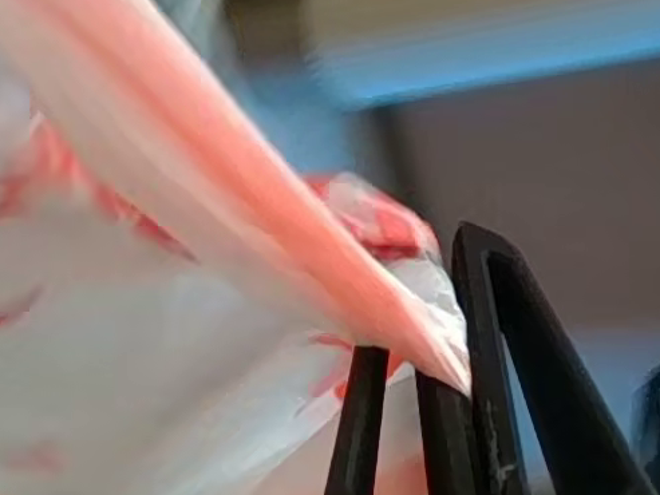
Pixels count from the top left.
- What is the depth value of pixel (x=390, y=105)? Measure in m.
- Roughly 1.278 metres.
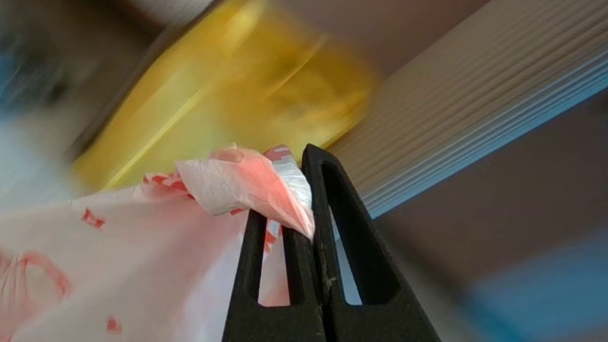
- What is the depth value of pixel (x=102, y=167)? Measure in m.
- Roughly 0.623 metres.
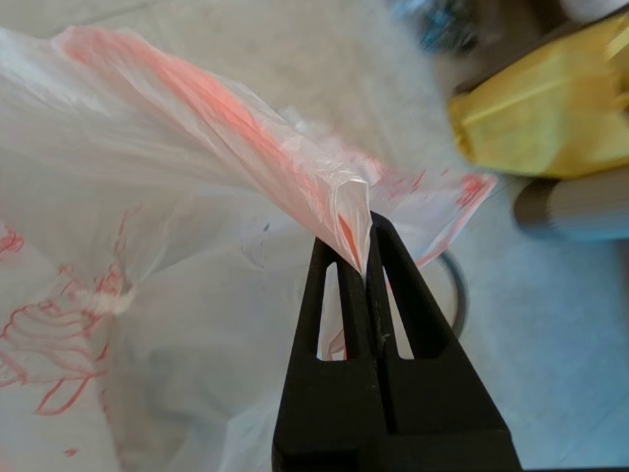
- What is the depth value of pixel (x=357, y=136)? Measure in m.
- Roughly 0.887 metres.
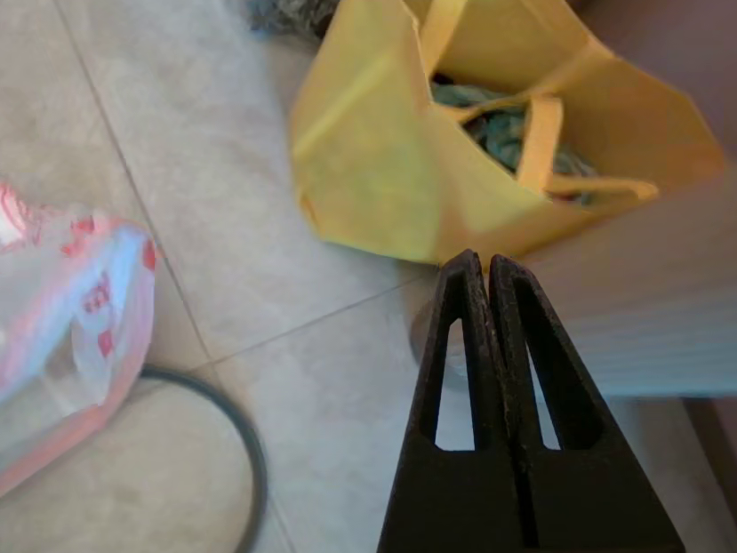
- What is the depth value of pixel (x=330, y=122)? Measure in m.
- Roughly 0.570 metres.
